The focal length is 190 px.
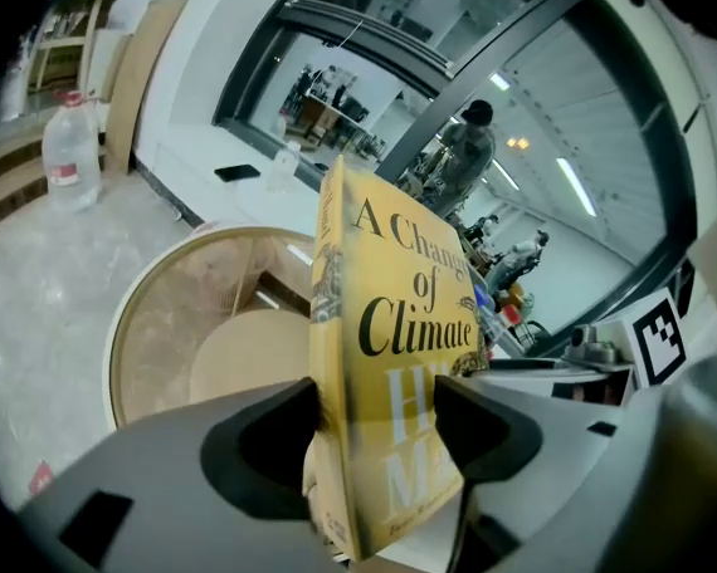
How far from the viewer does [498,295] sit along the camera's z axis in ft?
10.75

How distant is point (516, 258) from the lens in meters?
2.67

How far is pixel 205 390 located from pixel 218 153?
826 millimetres

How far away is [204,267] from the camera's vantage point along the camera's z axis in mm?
413

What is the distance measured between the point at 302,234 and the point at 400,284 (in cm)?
39.1

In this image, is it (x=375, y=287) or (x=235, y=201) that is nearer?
(x=375, y=287)

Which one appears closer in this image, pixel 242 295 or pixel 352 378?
pixel 352 378

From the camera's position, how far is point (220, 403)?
65 mm

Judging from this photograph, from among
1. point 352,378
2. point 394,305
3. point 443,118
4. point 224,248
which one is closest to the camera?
point 352,378

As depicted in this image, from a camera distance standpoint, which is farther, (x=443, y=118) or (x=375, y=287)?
(x=443, y=118)

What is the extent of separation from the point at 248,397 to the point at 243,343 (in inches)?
17.79

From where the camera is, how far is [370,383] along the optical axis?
9.5 cm

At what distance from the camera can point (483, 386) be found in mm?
78

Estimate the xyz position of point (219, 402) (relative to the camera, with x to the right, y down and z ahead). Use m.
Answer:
(-0.062, 0.051, 0.066)

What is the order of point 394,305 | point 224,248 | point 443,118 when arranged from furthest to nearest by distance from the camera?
point 443,118, point 224,248, point 394,305

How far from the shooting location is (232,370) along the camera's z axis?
0.39 metres

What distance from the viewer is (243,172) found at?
0.56 meters

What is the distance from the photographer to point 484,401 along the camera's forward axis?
0.07m

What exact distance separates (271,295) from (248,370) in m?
0.42

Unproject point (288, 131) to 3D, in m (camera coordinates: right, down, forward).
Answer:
(-1.099, -2.376, 2.364)

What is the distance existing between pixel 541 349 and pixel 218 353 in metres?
4.12

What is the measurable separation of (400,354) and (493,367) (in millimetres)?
138

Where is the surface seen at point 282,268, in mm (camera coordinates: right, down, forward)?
(-293, -70, 708)
